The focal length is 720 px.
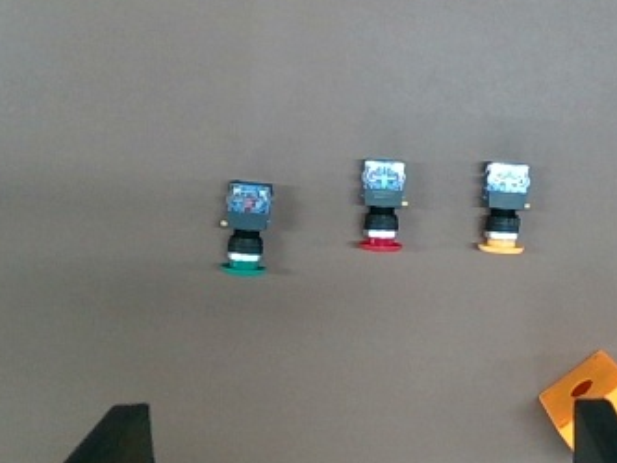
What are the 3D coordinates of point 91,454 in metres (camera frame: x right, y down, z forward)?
(-0.038, 0.039, 0.138)

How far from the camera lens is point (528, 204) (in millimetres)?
617

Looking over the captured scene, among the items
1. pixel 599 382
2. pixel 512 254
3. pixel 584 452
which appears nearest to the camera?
pixel 584 452

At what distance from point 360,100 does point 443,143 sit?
82 millimetres

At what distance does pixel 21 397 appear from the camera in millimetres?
687

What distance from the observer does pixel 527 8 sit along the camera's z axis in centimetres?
58.8

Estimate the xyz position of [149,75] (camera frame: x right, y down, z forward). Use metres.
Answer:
(-0.135, -0.136, 0.629)

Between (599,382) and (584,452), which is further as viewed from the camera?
(599,382)

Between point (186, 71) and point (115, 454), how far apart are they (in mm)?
519

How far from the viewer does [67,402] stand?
0.68 meters

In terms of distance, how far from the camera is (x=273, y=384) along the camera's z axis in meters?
0.67

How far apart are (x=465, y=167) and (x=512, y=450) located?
0.26m

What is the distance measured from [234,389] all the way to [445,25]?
14.65 inches

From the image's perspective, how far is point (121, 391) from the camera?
0.68m

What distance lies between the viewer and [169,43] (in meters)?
0.62

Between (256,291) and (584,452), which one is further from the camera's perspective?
(256,291)

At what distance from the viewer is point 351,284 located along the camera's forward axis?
2.112 feet

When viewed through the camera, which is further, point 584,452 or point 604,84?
point 604,84

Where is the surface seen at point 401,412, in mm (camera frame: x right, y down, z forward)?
(85, 161, 660)

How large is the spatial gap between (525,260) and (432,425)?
0.561ft

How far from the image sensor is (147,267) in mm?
657

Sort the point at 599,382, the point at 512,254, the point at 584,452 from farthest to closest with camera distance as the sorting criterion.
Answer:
the point at 512,254 > the point at 599,382 > the point at 584,452

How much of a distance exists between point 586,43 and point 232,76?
0.31m
